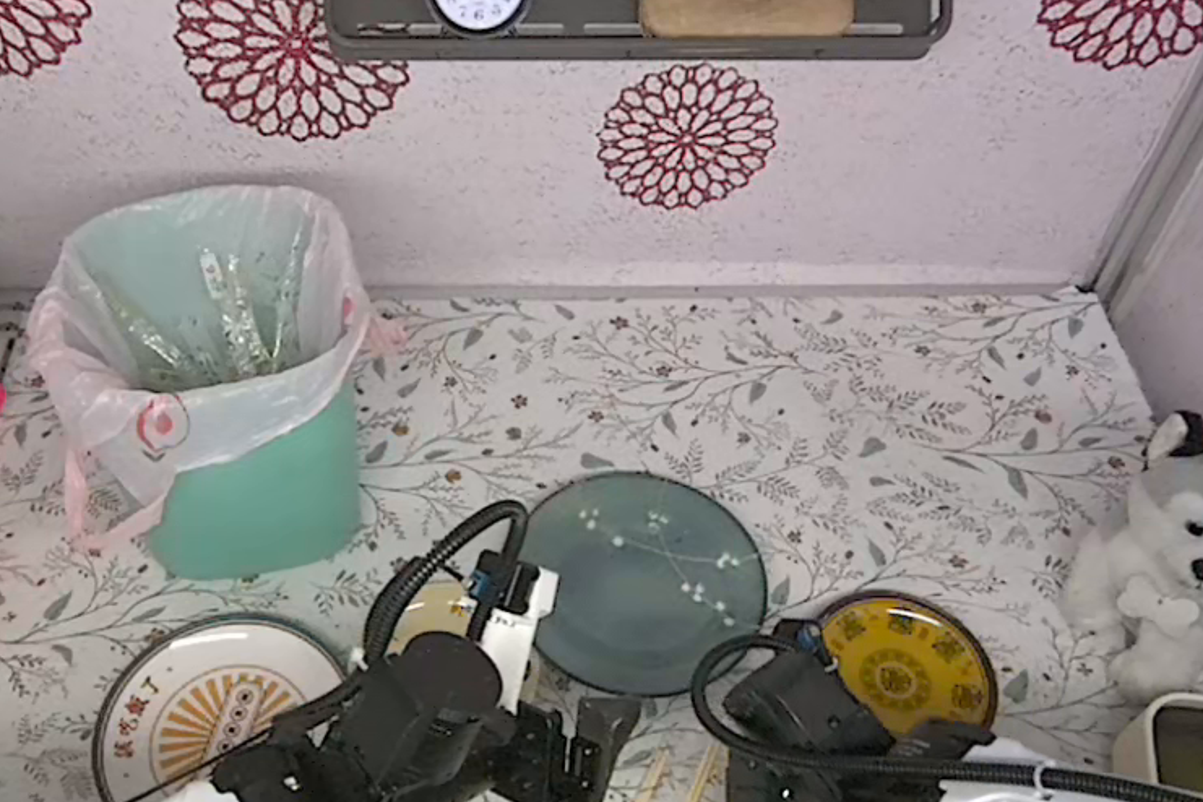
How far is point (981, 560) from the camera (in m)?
1.042
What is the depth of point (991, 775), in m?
0.611
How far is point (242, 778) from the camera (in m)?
0.605
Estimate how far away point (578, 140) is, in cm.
114.8
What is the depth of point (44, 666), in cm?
97.4
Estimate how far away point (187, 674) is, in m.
0.961
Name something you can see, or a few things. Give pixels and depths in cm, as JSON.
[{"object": "wooden brush on shelf", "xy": [676, 4], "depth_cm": 92.3}]
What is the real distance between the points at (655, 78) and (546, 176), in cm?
14.2
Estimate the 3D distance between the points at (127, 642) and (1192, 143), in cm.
104.6
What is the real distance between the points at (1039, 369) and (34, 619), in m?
0.956
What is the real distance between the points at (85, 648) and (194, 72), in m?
0.510
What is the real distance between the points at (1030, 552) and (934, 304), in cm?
30.4
